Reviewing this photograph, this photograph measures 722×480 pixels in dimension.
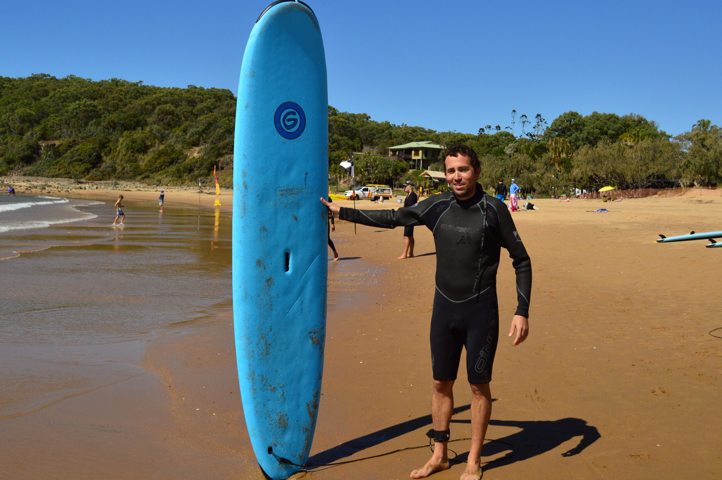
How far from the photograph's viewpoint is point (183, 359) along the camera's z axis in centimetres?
483

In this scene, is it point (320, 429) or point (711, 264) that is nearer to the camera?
point (320, 429)

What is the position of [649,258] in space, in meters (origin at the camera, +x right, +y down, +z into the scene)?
(4.77, 0.31, 9.24)

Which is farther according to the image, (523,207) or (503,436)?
(523,207)

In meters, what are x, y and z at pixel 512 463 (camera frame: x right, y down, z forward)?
(0.81, 1.20, 2.96)

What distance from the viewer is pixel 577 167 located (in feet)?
135

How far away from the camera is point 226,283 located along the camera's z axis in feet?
28.7

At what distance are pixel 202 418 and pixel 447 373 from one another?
1769mm

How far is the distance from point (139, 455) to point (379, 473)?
53.4 inches

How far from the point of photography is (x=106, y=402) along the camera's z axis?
383cm

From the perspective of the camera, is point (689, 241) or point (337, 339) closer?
point (337, 339)

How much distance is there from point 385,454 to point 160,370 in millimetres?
2327

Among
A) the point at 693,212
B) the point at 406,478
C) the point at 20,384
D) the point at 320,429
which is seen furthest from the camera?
the point at 693,212

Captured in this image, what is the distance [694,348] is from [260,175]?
13.0 ft

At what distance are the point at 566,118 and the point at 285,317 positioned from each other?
77.3m

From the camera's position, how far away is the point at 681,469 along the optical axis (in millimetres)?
2836

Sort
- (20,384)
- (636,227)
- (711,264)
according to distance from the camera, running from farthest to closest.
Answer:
(636,227)
(711,264)
(20,384)

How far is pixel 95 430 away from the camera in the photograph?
3.37 meters

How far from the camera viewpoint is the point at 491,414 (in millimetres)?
3700

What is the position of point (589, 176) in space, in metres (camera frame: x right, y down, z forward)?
(16.45, -4.62, 40.14)

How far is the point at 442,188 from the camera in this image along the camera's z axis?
47009 millimetres

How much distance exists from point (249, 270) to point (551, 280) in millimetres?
6312

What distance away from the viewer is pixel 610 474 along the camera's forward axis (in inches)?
111
